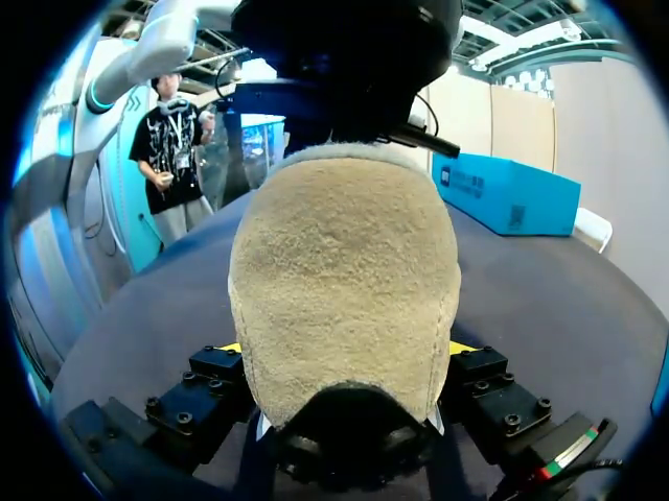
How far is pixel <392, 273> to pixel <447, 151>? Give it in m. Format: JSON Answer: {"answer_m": 0.087}
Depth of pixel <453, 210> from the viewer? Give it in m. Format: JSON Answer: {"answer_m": 0.476}
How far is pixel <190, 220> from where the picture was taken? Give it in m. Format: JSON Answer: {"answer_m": 1.062}
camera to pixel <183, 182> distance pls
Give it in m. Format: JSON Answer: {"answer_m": 0.937}
